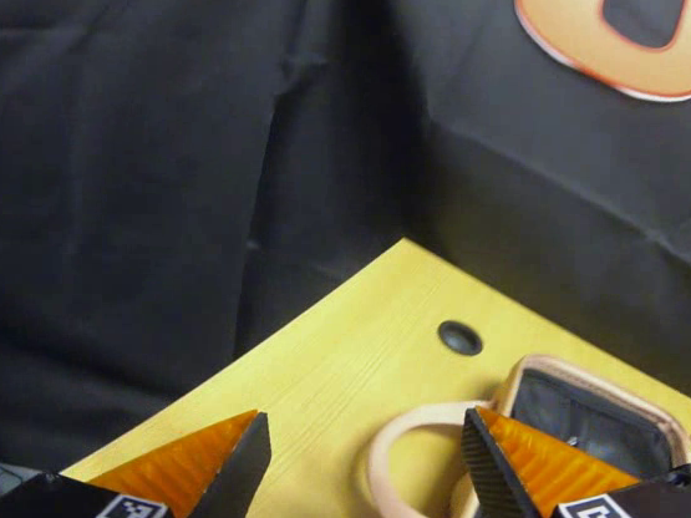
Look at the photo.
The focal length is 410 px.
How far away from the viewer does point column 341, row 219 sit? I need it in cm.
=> 55.0 centimeters or so.
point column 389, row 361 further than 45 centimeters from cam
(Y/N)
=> N
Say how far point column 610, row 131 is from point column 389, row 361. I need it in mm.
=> The distance is about 359 millimeters.
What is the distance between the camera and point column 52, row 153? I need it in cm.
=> The depth is 35.7 centimeters.
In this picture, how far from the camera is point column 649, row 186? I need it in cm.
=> Point column 649, row 186 sits about 33.4 centimeters away.
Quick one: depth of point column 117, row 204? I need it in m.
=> It's roughly 0.433 meters from the lens.
